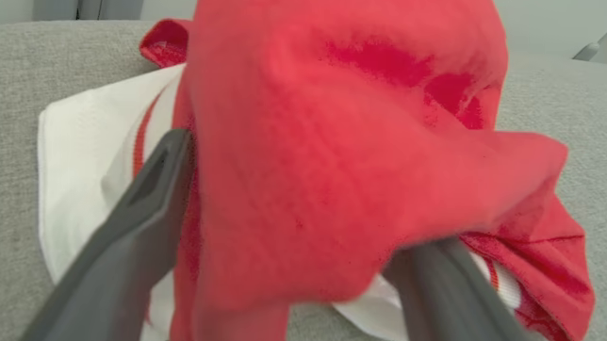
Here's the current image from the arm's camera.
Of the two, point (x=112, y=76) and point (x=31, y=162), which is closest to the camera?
Between point (x=31, y=162) and point (x=112, y=76), the nearer to the camera turns out to be point (x=31, y=162).

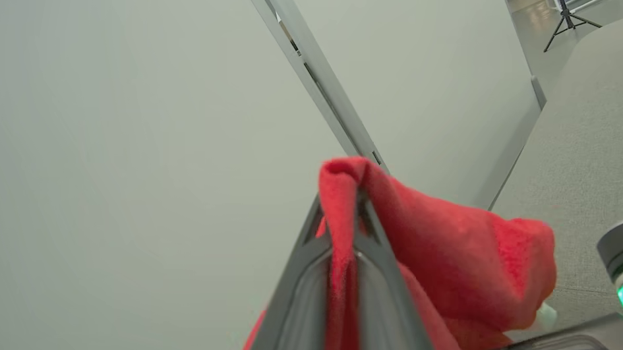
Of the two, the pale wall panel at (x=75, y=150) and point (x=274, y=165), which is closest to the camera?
Between point (x=274, y=165) and the pale wall panel at (x=75, y=150), the nearer to the camera turns out to be the pale wall panel at (x=75, y=150).

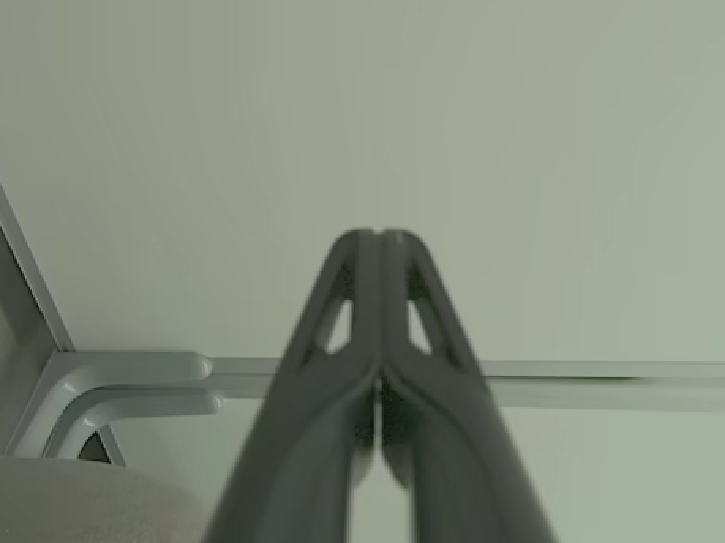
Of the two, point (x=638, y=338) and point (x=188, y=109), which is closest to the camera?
Between point (x=188, y=109) and point (x=638, y=338), the nearer to the camera turns out to be point (x=188, y=109).

